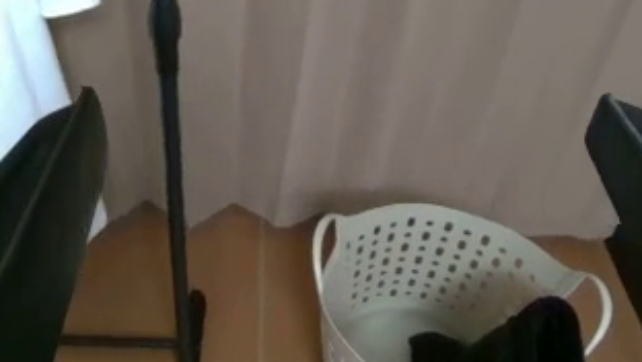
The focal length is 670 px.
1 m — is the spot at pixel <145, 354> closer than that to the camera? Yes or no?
No.
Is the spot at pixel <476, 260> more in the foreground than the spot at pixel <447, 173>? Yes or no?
Yes.
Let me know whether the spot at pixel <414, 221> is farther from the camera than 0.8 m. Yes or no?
Yes.
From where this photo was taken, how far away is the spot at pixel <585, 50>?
1.33 m.
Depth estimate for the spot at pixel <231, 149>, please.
1.44 m.
